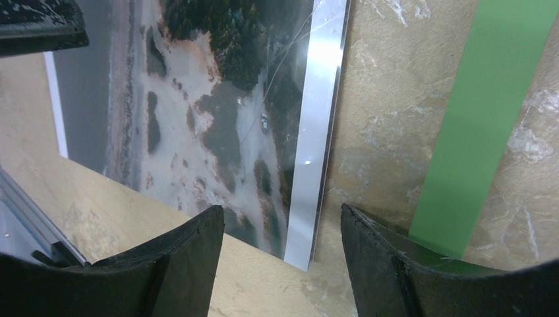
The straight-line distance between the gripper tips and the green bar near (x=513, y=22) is 4.6 inches.
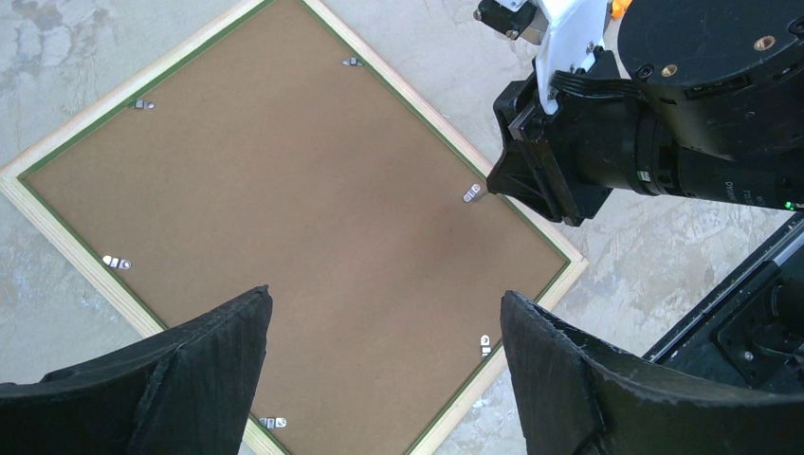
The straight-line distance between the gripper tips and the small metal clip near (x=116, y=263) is 12.6 inches.
